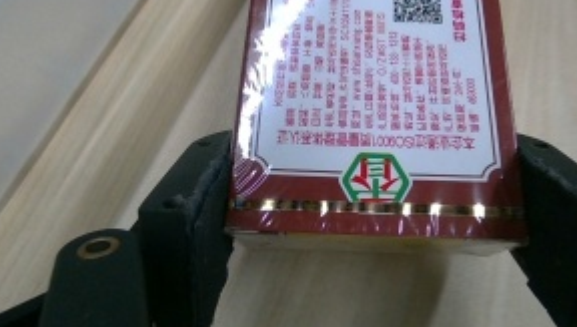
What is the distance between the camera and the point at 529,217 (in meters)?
0.075

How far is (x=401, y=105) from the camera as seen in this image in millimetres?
78

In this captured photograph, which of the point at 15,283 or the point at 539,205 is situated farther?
the point at 15,283

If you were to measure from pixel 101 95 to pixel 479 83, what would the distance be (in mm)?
111

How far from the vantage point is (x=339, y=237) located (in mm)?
79

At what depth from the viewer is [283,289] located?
11.9cm

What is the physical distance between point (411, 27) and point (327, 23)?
17 mm

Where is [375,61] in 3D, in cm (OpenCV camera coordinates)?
(1.7, -2.0, 8.1)

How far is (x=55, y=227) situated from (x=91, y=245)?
6.5 cm

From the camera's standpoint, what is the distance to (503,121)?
0.076m

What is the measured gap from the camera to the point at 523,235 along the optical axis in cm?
7.3

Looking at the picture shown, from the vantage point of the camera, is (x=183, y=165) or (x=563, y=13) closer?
(x=183, y=165)

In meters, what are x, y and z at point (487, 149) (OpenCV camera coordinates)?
(0.036, -0.002, 0.075)

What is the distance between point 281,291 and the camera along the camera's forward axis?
118 mm

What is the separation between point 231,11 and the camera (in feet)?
0.485

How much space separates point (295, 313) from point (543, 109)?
0.331 ft

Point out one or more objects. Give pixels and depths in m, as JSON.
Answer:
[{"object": "box", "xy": [375, 45], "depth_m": 0.082}]

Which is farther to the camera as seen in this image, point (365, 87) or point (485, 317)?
point (485, 317)
